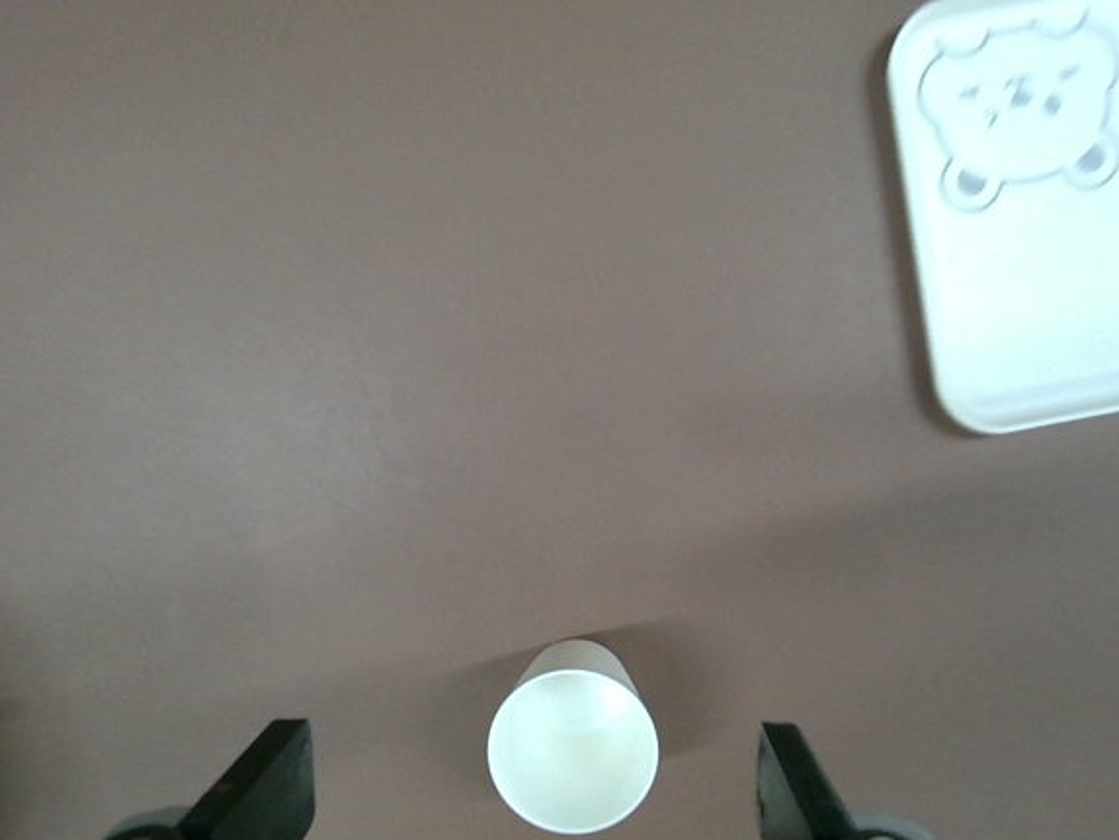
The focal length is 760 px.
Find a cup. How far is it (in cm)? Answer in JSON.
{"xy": [573, 741], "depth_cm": 41.6}
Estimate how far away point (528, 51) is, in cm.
39.5
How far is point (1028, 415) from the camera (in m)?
0.40
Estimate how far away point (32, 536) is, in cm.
42.3
